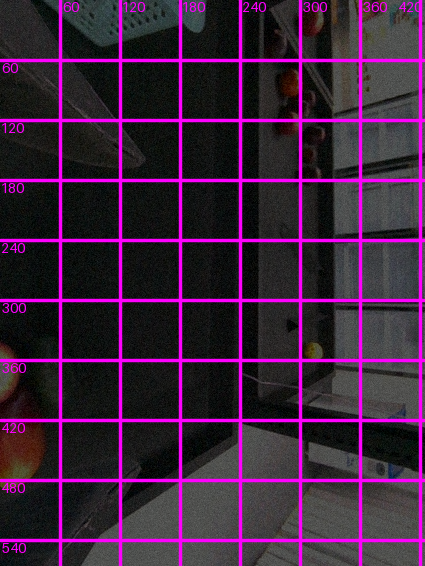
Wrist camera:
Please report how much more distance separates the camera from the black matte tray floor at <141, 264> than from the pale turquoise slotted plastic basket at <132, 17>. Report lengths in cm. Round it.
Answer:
16cm.
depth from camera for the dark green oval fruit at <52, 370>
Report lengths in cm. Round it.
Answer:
47cm.
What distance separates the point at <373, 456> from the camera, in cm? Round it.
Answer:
68cm.
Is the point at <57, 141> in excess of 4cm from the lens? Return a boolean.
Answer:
True
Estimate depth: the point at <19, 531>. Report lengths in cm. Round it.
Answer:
7cm.
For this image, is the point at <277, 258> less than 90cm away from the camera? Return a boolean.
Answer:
False
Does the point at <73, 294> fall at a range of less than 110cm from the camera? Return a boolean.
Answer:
True
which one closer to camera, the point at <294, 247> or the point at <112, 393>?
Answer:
The point at <112, 393>.
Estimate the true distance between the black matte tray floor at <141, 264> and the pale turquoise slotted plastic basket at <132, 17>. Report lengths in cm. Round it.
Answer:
39cm.
